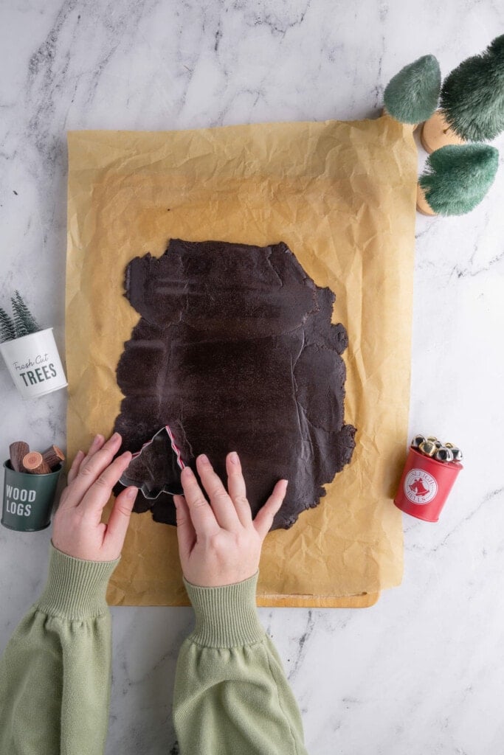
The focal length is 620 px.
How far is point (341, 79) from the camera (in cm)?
62.6
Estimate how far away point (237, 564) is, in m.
0.580
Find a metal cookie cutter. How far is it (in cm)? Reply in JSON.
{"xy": [156, 467], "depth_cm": 61.0}
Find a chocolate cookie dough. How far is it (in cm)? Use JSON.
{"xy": [237, 370], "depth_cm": 61.5}
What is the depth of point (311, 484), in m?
0.617
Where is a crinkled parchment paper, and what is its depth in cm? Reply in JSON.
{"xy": [331, 245], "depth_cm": 61.4}
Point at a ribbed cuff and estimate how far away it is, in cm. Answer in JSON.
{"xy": [75, 587], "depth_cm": 57.9}
